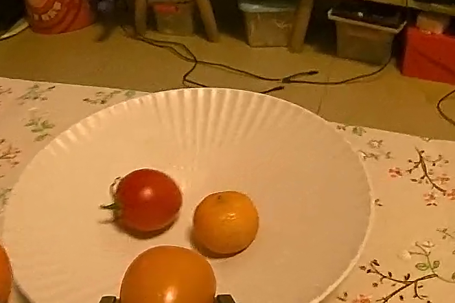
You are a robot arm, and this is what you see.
### On the screen, to get to the red tomato at pixel (145, 198), which vertical direction does the white plate at pixel (268, 149) need to take?
down

### Compared to the white plate at pixel (268, 149), does the red tomato at pixel (145, 198) lie to the left or the right in this wrist-camera image?
left

### Is the red tomato at pixel (145, 198) thinner than 2 centimeters across?
nope

